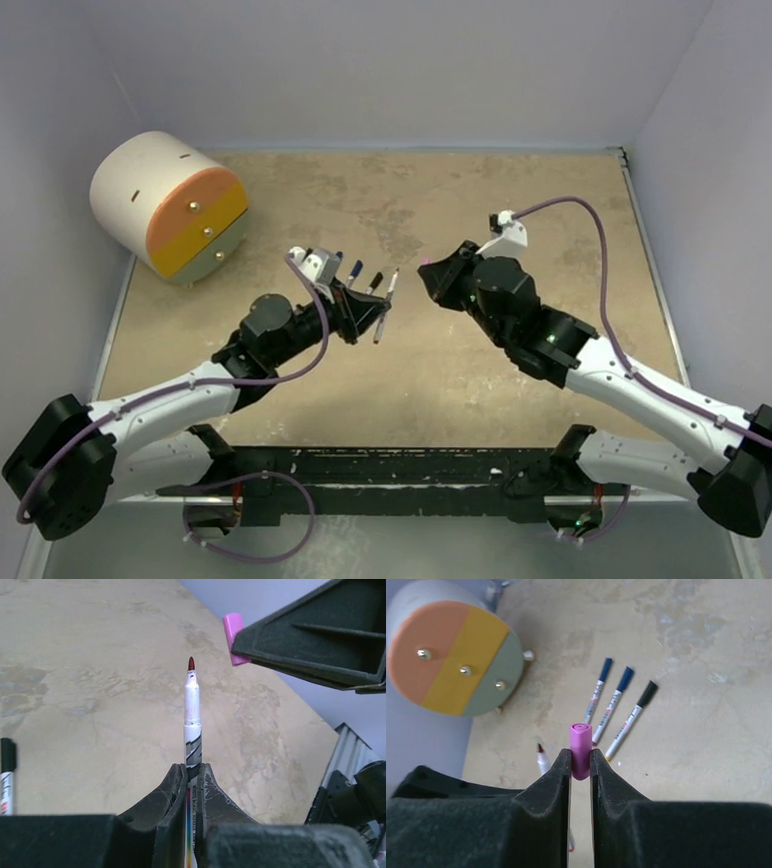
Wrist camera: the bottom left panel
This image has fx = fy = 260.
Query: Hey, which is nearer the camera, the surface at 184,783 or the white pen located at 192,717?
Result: The surface at 184,783 is the nearer one.
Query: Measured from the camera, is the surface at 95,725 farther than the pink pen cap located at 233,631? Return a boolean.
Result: True
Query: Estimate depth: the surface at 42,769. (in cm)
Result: The camera is 29.9cm from the surface at 42,769.
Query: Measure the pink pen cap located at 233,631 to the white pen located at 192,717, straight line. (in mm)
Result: I'd say 60mm.
